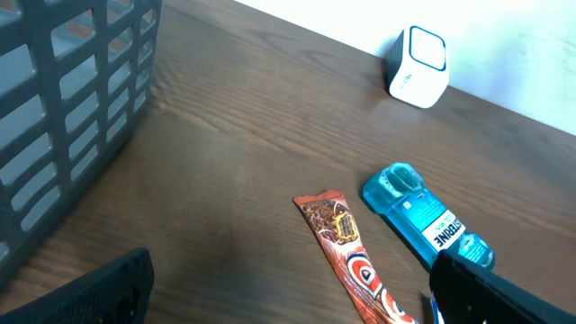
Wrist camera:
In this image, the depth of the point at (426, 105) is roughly 495 millimetres.
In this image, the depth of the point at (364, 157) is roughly 364 millimetres.
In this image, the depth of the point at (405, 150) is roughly 406 millimetres.
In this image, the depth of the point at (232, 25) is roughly 466 millimetres.
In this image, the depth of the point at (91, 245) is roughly 200 millimetres.
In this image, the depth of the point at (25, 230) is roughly 155 millimetres.
